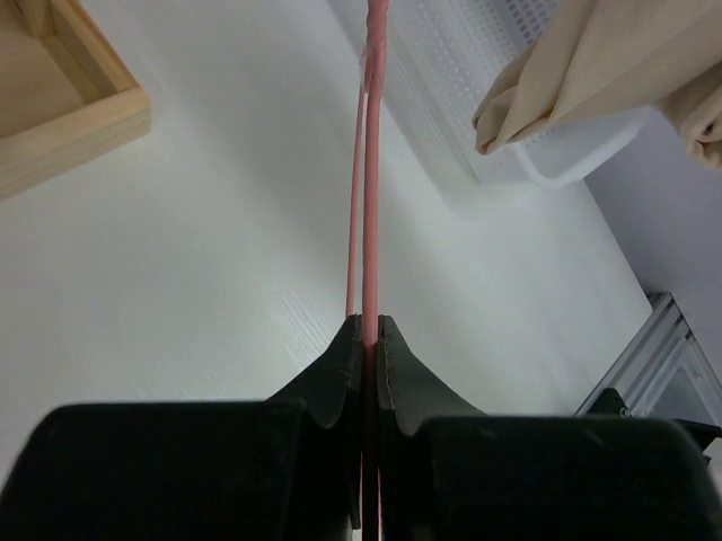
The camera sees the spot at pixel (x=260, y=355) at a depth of 38 centimeters.
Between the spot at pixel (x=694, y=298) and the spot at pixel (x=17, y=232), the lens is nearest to the spot at pixel (x=17, y=232).
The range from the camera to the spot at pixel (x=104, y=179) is 35 centimeters.
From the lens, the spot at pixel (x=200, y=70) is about 40 centimeters away.
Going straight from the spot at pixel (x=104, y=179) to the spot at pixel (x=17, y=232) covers 7 centimeters.
